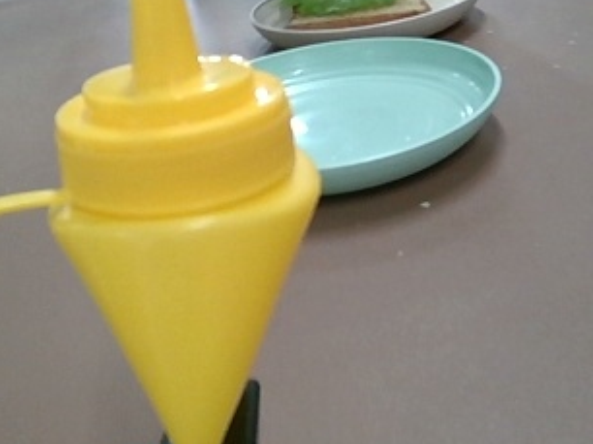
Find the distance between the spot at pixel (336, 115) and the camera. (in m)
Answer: Around 0.465 metres.
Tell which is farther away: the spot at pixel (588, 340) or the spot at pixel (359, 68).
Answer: The spot at pixel (359, 68) is the farther one.
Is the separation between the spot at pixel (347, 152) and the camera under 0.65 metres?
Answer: yep
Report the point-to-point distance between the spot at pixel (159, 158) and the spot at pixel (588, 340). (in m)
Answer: I'd say 0.211 metres.
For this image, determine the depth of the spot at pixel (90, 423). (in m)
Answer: It's roughly 0.273 metres from the lens.
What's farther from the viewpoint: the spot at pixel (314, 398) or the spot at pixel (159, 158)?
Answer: The spot at pixel (314, 398) is further away.
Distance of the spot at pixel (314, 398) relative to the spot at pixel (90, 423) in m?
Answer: Straight line: 0.081 metres.
